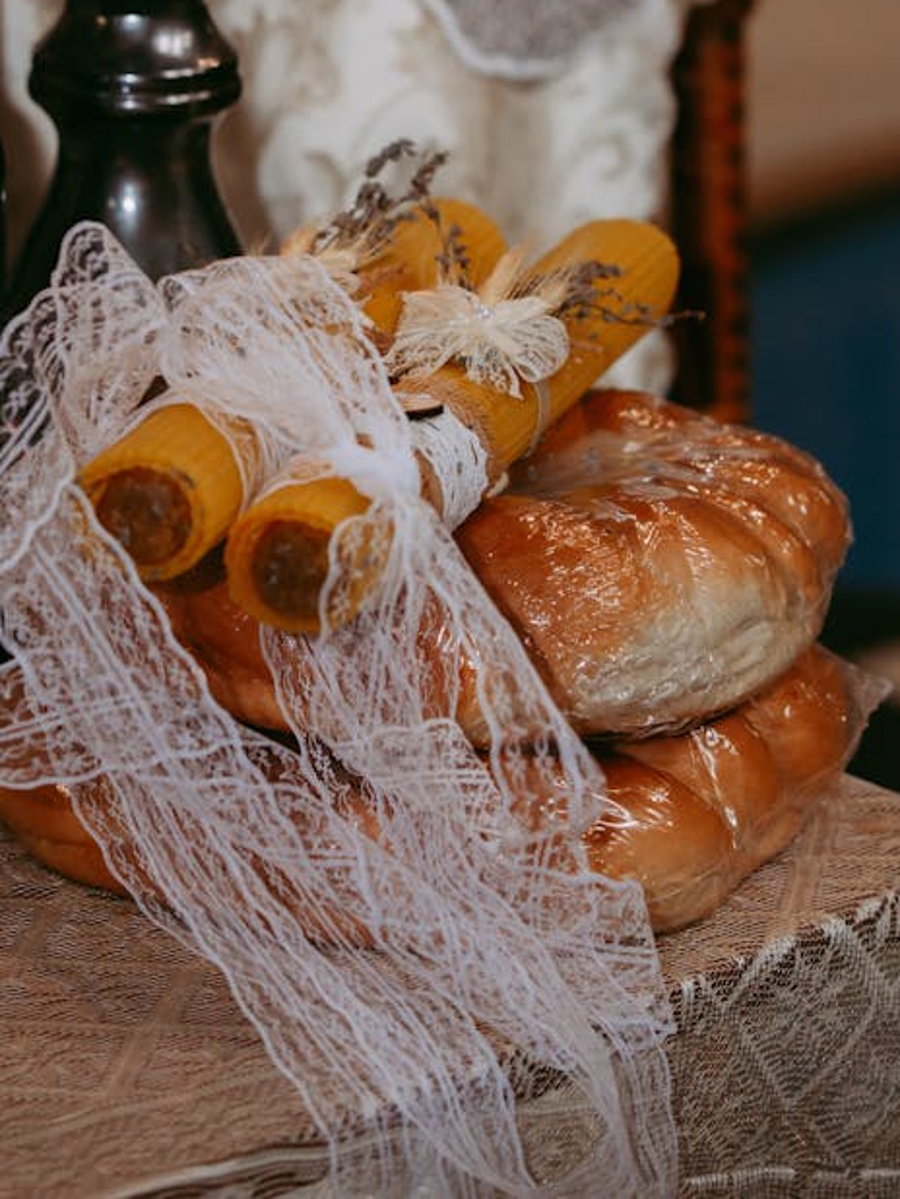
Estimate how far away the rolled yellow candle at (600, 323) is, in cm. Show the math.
Edges: (462, 424), (662, 229)
True span ≈ 8.9 cm
Apparent span = √((662 − 462)² + (424 − 229)²) = 279 px
Focal length ≈ 5330 px
Distance = focal length × true span / apparent span = 5330 × 8.9 / 279 = 170.0 cm
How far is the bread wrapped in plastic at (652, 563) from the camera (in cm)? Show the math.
Edges: (553, 701), (818, 463)
True span ≈ 10.7 cm
Apparent span = √((818 − 553)² + (701 − 463)²) = 356 px
Distance = focal length × true span / apparent span = 5330 × 10.7 / 356 = 160.2 cm
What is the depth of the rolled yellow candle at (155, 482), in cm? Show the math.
Edges: (114, 542), (235, 436)
True span ≈ 4.7 cm
Apparent span = √((235 − 114)² + (542 − 436)²) = 161 px
Distance = focal length × true span / apparent span = 5330 × 4.7 / 161 = 155.6 cm
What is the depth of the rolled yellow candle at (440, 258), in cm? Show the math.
Edges: (358, 302), (492, 220)
True span ≈ 5.1 cm
Apparent span = √((492 − 358)² + (302 − 220)²) = 157 px
Distance = focal length × true span / apparent span = 5330 × 5.1 / 157 = 173.1 cm
